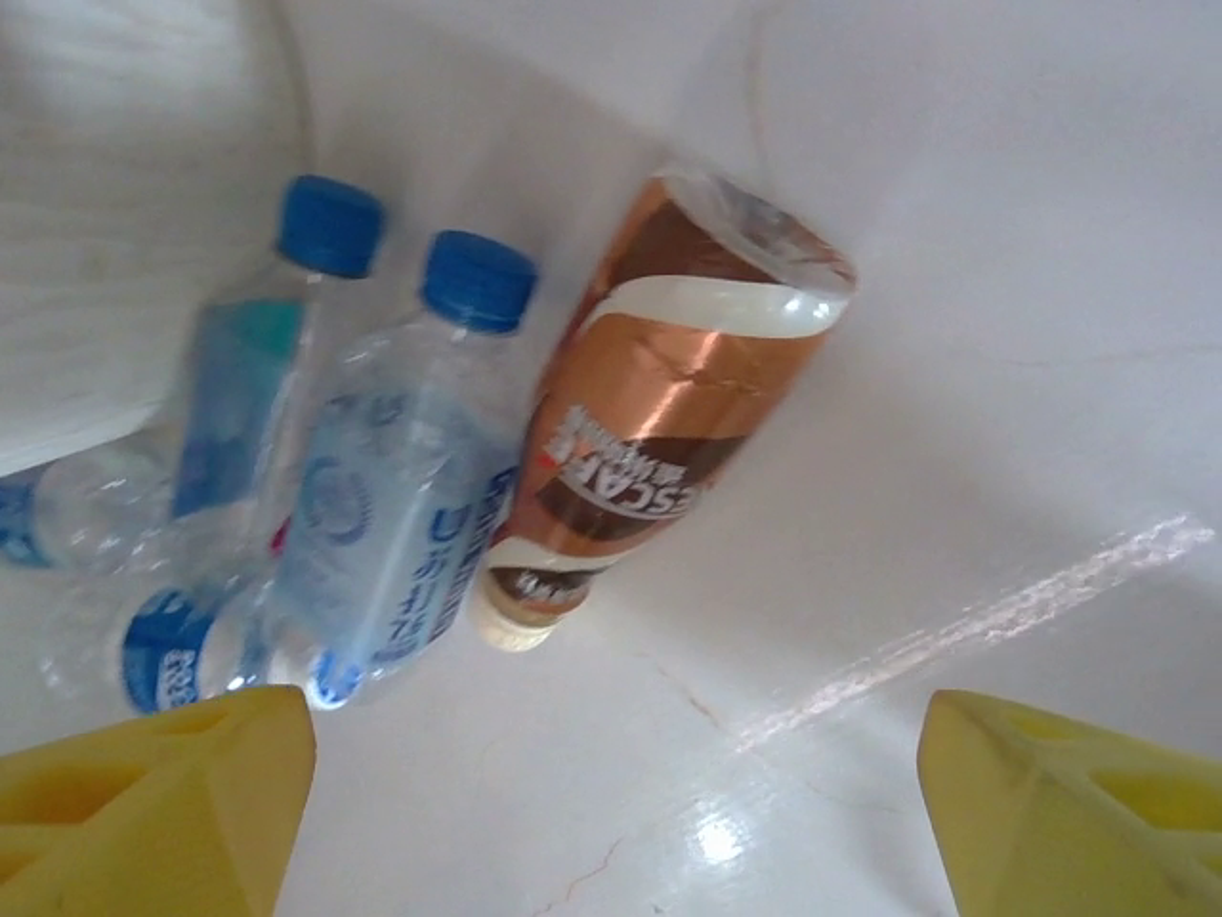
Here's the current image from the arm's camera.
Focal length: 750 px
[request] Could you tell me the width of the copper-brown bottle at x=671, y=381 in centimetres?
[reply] Approximately 5.2cm
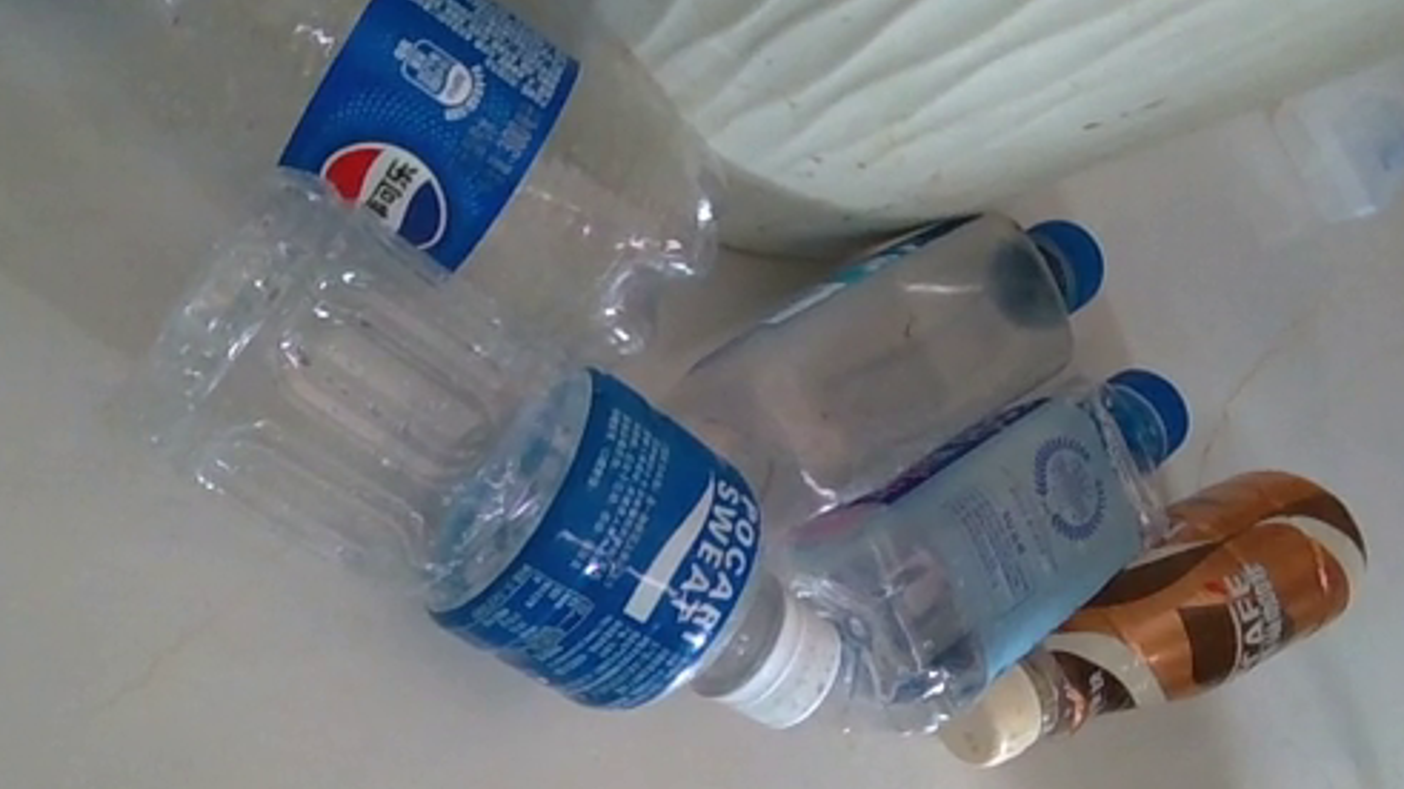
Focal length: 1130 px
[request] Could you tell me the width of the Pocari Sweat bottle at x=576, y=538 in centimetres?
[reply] Approximately 5.9cm
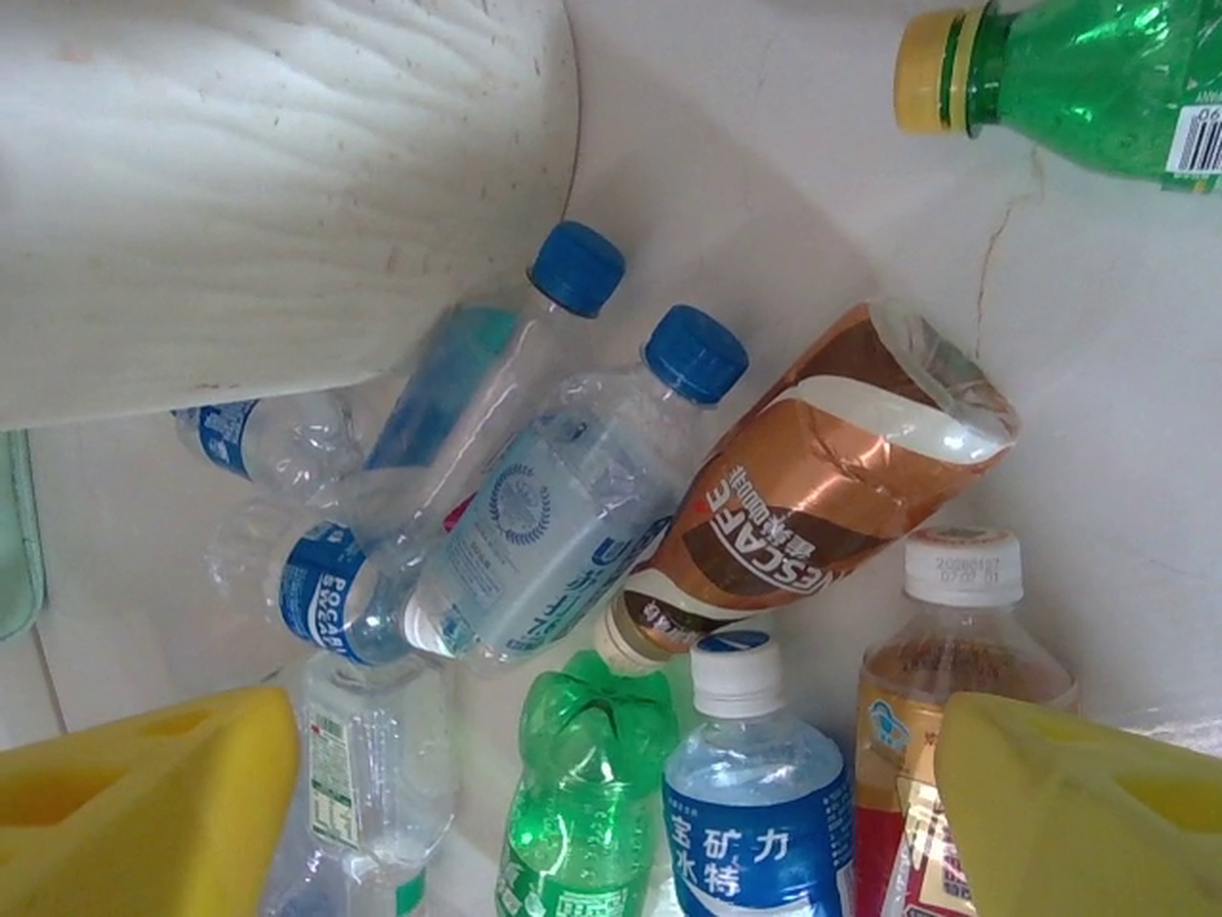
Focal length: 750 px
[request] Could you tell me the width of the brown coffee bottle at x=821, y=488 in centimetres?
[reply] Approximately 5.4cm
